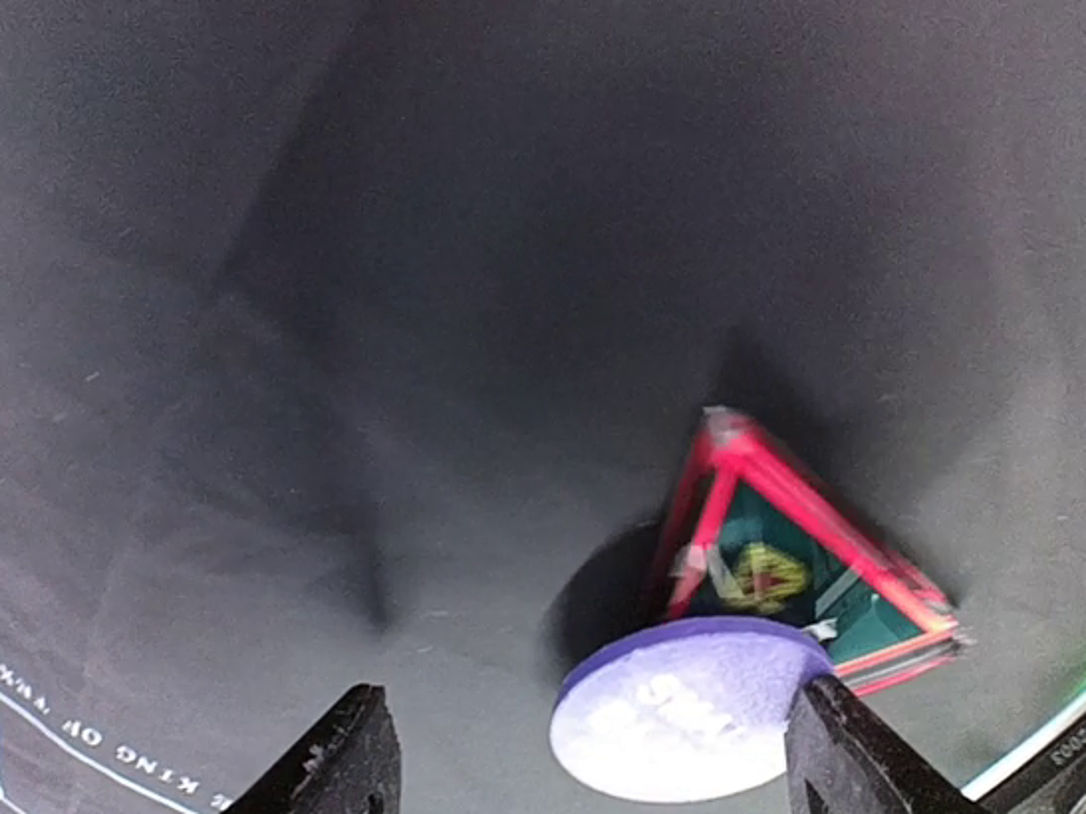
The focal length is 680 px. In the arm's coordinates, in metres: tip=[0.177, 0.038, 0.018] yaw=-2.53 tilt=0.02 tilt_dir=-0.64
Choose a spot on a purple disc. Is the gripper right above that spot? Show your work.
Purple disc: pixel (674, 713)
Where the gripper would land: (592, 717)
Error right in the picture ≈ 0.011 m
Error up in the picture ≈ 0.004 m
Picture right, in the arm's axes = (cos(yaw), sin(yaw)) = (cos(-2.53), sin(-2.53)) = (-0.819, -0.574)
Picture up, in the arm's axes = (-sin(yaw), cos(yaw)) = (0.574, -0.819)
Move = error right × picture right + error up × picture up = 0.011 × (-0.819, -0.574) + 0.004 × (0.574, -0.819) = (-0.007, -0.010) m
Target = tip + move = (0.177, 0.038) + (-0.007, -0.010) = (0.170, 0.028) m
Length of the move = √((-0.007)² + (-0.010)²) = 0.012 m
Lined up (within 0.02 m)? 0.012 < 0.02, so yes
